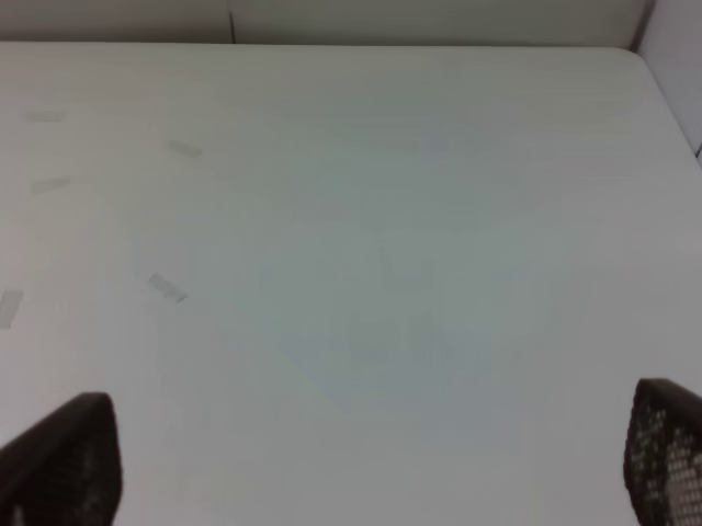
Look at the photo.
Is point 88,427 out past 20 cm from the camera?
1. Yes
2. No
2

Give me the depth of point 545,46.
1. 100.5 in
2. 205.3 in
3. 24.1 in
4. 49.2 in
3

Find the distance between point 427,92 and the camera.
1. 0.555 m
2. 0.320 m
1

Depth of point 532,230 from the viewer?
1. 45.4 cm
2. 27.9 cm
1

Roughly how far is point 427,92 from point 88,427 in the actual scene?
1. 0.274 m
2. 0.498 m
2

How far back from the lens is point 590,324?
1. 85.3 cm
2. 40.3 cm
2

